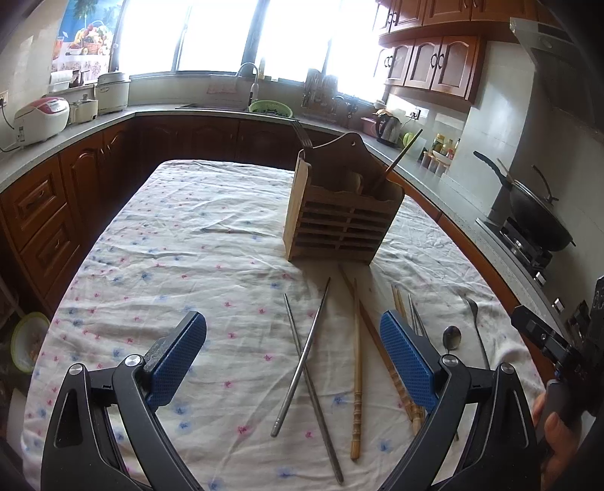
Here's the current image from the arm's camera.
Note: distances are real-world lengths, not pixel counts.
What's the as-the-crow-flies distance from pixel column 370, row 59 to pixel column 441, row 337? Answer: 2.231 meters
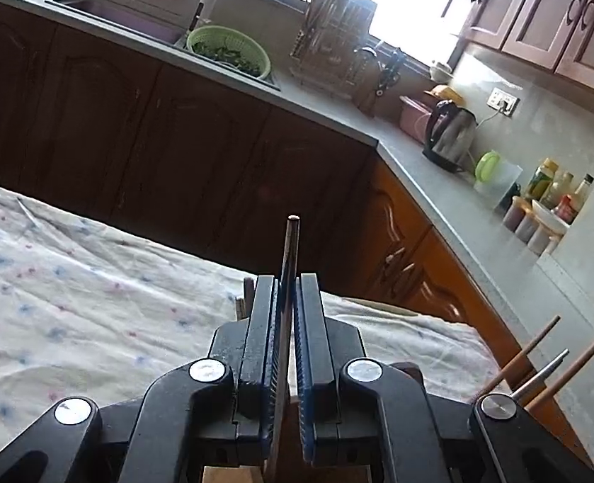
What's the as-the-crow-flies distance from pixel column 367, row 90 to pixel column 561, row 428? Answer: 1.419 meters
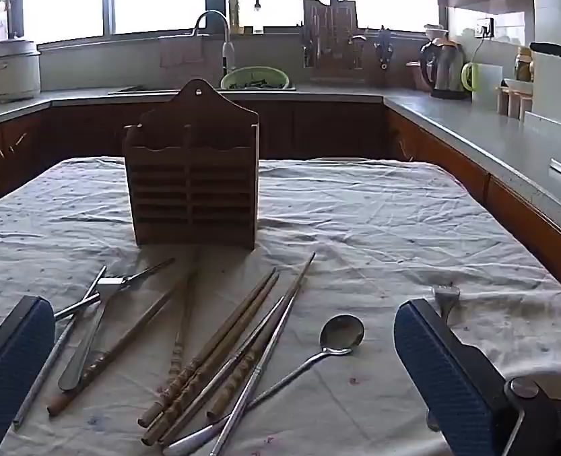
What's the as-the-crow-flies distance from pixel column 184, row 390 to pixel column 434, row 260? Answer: 0.305 meters
